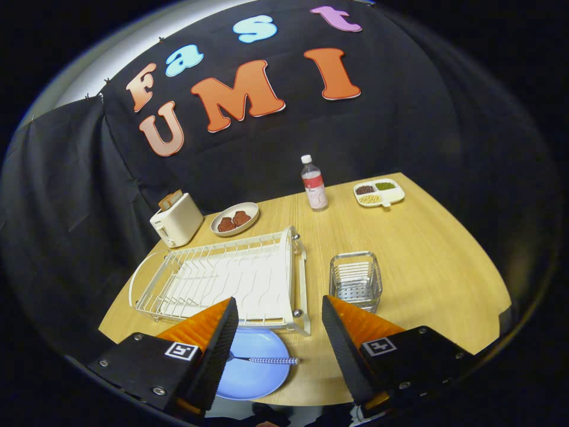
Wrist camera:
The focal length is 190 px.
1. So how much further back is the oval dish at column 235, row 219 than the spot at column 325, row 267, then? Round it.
About 28 centimeters.
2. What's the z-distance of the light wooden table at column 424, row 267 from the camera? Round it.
The light wooden table at column 424, row 267 sits about 29 centimeters away.
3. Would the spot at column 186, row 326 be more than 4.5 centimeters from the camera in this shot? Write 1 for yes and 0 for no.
1
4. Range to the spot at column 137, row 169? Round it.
I'd estimate 87 centimeters.
